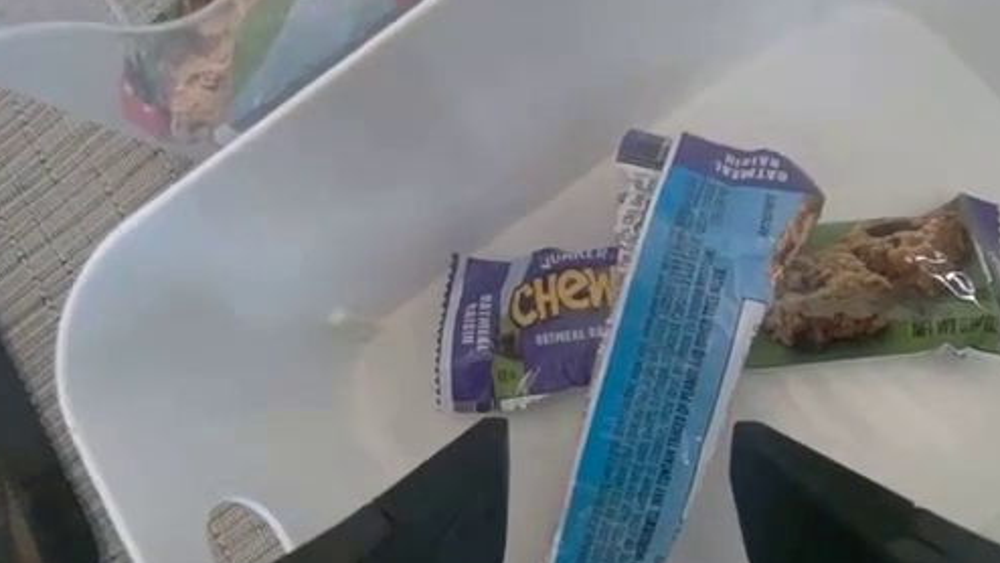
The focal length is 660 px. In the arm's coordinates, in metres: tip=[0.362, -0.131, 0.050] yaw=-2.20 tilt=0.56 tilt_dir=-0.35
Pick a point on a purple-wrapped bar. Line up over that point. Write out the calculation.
Purple-wrapped bar: at (527, 323)
Where the gripper would land: (628, 468)
Gap right in the image ≈ -0.024 m
Gap up in the image ≈ 0.033 m
Image right, in the arm's axes = (cos(yaw), sin(yaw)) = (cos(-2.20), sin(-2.20)) = (-0.589, -0.808)
Image up, in the arm's axes = (-sin(yaw), cos(yaw)) = (0.808, -0.589)
Move = gap right × image right + gap up × image up = -0.024 × (-0.589, -0.808) + 0.033 × (0.808, -0.589) = (0.041, 0.000) m
Goal = tip + move = (0.362, -0.131) + (0.041, 0.000) = (0.403, -0.131) m
Distance to move = √(0.041² + 0.000²) = 0.041 m
Lined up before the move (within 0.02 m)? 0.041 ≥ 0.02, so no
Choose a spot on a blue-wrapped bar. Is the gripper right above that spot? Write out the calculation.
Blue-wrapped bar: at (650, 375)
Where the gripper would land: (628, 468)
Gap right in the image ≈ 0.005 m
Gap up in the image ≈ 0.017 m
Image right, in the arm's axes = (cos(yaw), sin(yaw)) = (cos(-2.20), sin(-2.20)) = (-0.589, -0.808)
Image up, in the arm's axes = (-sin(yaw), cos(yaw)) = (0.808, -0.589)
Move = gap right × image right + gap up × image up = 0.005 × (-0.589, -0.808) + 0.017 × (0.808, -0.589) = (0.011, -0.014) m
Goal = tip + move = (0.362, -0.131) + (0.011, -0.014) = (0.373, -0.145) m
Distance to move = √(0.011² + (-0.014)²) = 0.018 m
Lined up (within 0.02 m)? 0.018 < 0.02, so yes
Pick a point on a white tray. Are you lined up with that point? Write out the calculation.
White tray: at (215, 274)
Where the gripper would land: (628, 468)
Gap right in the image ≈ -0.073 m
Gap up in the image ≈ 0.035 m
Image right, in the arm's axes = (cos(yaw), sin(yaw)) = (cos(-2.20), sin(-2.20)) = (-0.589, -0.808)
Image up, in the arm's axes = (-sin(yaw), cos(yaw)) = (0.808, -0.589)
Move = gap right × image right + gap up × image up = -0.073 × (-0.589, -0.808) + 0.035 × (0.808, -0.589) = (0.071, 0.038) m
Goal = tip + move = (0.362, -0.131) + (0.071, 0.038) = (0.433, -0.093) m
Distance to move = √(0.071² + 0.038²) = 0.081 m
Lined up (within 0.02 m)? 0.081 ≥ 0.02, so no
